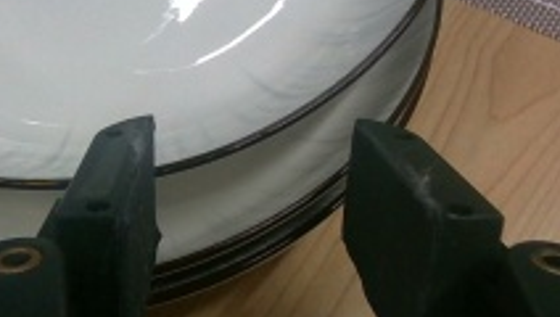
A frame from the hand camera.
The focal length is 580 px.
depth offset the point at column 14, row 128 relative to the point at column 476, row 283 - 6.5 centimeters
which farther the point at column 270, row 64 vs the point at column 431, row 173 - the point at column 270, row 64
the point at column 516, row 80 observed depth - 17.7 centimeters
the point at column 445, row 302 depth estimate - 7.9 centimeters
the point at column 91, row 244 camera depth - 7.0 centimeters
est. distance the point at column 431, row 173 to the point at column 516, row 80 - 10.6 centimeters
est. distance the point at column 445, row 302 to the point at column 476, row 283 - 0.5 centimeters
